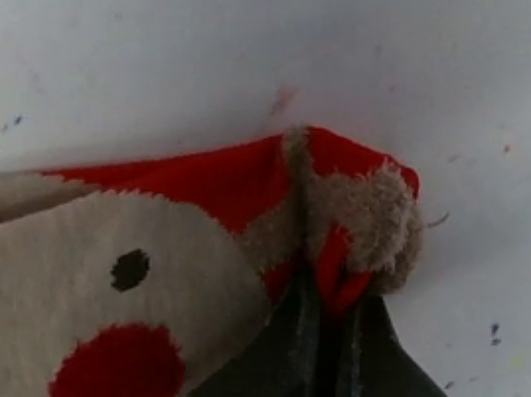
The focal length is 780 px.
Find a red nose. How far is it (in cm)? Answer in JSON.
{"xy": [119, 376], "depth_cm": 12.6}
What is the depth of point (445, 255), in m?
0.165
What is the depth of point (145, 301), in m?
0.126
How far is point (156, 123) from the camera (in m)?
0.129
